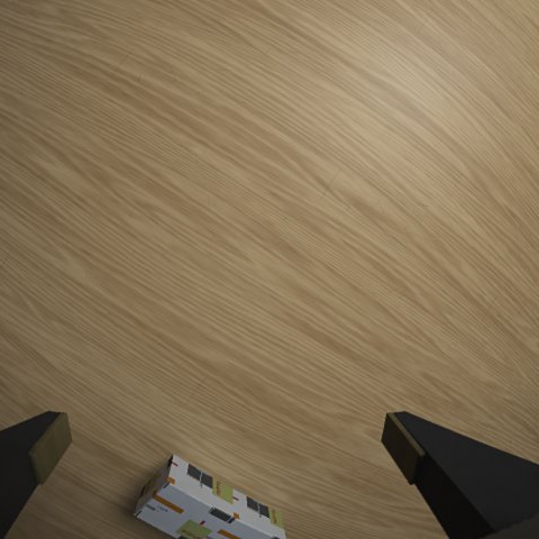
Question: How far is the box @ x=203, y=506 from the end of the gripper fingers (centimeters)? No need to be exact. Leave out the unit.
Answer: 16

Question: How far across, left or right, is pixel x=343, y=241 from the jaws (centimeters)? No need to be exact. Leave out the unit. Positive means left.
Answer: -7

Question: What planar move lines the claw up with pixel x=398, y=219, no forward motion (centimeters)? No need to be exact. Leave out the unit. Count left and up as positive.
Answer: -11, 5

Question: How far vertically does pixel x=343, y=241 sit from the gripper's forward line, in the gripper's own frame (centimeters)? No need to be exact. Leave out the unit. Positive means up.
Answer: 4

